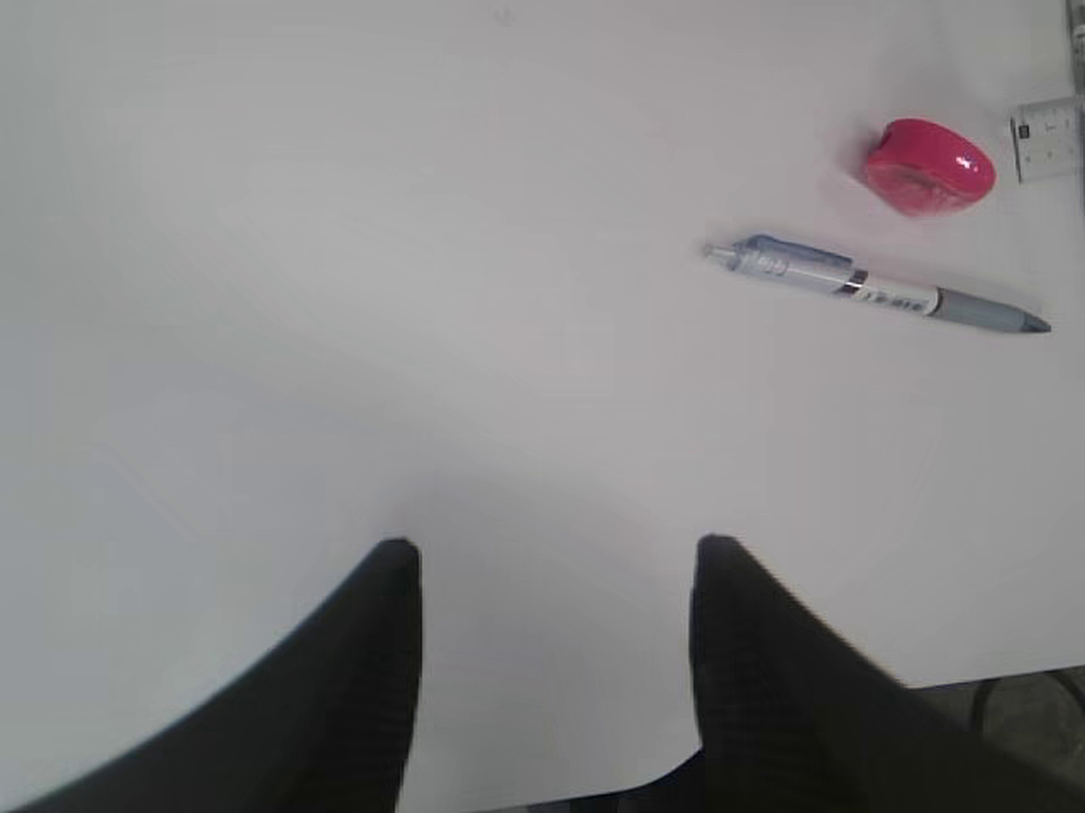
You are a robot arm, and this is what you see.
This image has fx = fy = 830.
the pink pencil sharpener depth (from camera) ... 29 cm.
object width the pink pencil sharpener ... 4 cm.
